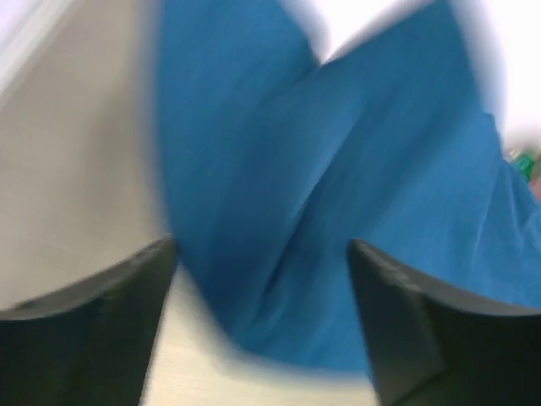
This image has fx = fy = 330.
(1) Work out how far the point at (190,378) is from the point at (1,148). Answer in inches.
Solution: 13.4 inches
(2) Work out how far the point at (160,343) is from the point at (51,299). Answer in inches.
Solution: 13.6 inches
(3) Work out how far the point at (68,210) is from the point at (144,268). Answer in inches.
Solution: 13.0 inches
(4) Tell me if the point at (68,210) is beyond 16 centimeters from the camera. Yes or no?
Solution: Yes
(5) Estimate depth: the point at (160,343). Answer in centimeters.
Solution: 38.7 centimeters
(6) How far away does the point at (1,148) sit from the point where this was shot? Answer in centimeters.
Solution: 36.7 centimeters
